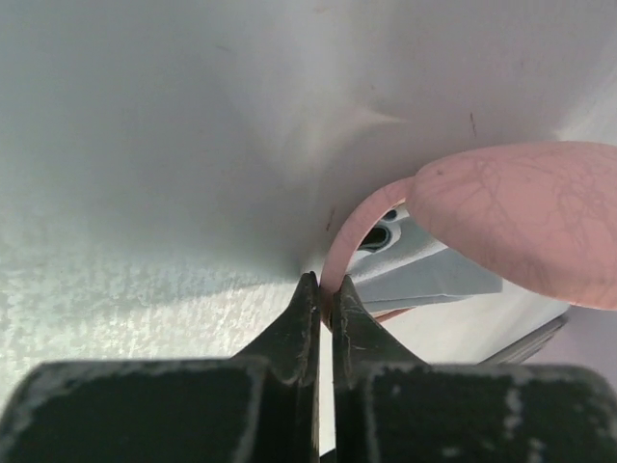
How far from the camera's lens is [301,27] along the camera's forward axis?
91mm

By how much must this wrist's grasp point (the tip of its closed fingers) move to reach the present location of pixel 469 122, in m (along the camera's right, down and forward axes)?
(0.053, -0.059, 0.003)

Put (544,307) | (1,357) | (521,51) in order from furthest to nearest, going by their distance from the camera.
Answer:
(544,307)
(521,51)
(1,357)

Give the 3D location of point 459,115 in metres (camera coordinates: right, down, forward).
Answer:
(0.054, -0.042, 0.145)

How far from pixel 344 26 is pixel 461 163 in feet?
0.15

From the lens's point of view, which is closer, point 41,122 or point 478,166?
point 41,122

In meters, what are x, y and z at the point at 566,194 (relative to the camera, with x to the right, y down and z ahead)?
(0.064, -0.009, 0.099)

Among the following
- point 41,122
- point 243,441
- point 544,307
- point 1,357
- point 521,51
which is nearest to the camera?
point 243,441

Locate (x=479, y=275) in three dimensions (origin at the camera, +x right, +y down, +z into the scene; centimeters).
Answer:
(6.7, 1.7, 15.8)

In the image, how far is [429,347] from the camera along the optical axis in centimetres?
30.9

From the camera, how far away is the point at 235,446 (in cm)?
3.0

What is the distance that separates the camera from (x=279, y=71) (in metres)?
0.10

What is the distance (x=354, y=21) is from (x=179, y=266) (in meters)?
0.08

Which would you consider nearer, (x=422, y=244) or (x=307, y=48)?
(x=307, y=48)

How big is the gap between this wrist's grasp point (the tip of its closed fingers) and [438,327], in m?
0.17

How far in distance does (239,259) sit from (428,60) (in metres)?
0.08

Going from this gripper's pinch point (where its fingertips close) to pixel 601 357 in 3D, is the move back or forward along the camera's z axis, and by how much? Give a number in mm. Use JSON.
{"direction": "forward", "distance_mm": 521}

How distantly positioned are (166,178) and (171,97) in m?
0.02

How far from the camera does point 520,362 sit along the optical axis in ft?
2.14

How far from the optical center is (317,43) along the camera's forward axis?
96 millimetres

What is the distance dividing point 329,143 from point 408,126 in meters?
0.03

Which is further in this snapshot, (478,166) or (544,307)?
(544,307)

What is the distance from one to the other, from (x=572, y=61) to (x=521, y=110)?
1.18 inches

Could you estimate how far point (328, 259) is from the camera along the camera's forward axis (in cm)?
13.2

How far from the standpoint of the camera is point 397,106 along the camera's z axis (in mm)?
125

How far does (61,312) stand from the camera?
10.3 centimetres

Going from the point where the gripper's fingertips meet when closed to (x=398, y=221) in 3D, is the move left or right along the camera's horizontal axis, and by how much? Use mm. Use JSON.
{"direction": "right", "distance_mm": 24}
